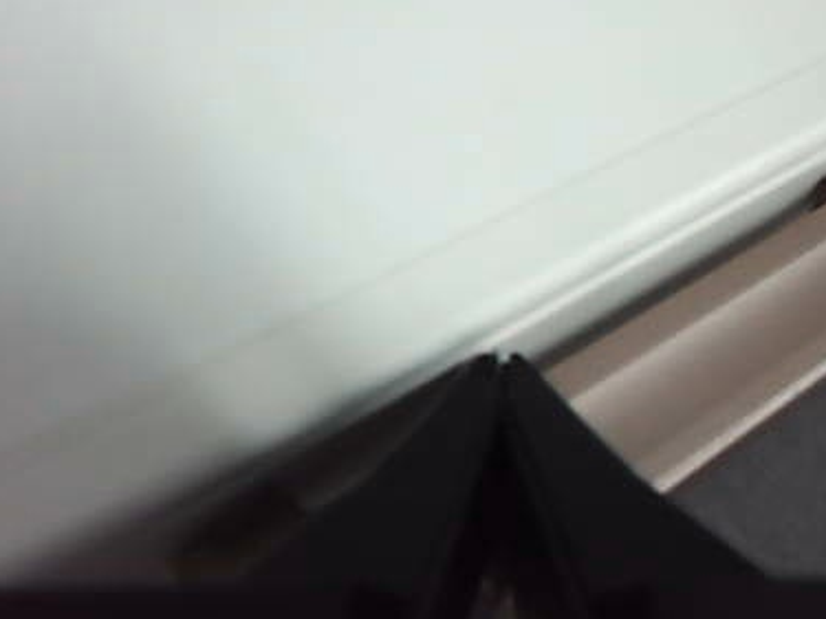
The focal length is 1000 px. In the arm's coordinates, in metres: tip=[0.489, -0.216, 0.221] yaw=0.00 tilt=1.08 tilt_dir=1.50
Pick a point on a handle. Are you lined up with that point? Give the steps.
Handle: at (690, 373)
Where the gripper would land if it went straight down: (506, 431)
Offset right in the picture ≈ 0.029 m
Offset up in the picture ≈ 0.017 m
Picture right, in the arm's axes = (cos(yaw), sin(yaw)) = (cos(0.00), sin(0.00)) = (1.000, 0.000)
Picture up, in the arm's axes = (-sin(yaw), cos(yaw)) = (0.000, 1.000)
Move = offset right * picture right + offset up * picture up = 0.029 * (1.000, 0.000) + 0.017 * (0.000, 1.000) = (0.029, 0.017) m
Target = tip + move = (0.489, -0.216) + (0.029, 0.017) = (0.518, -0.199) m
Length of the move = sqrt(0.029^2 + 0.017^2) = 0.034 m
Lined up (within 0.02 m)? 0.034 >= 0.02, so no
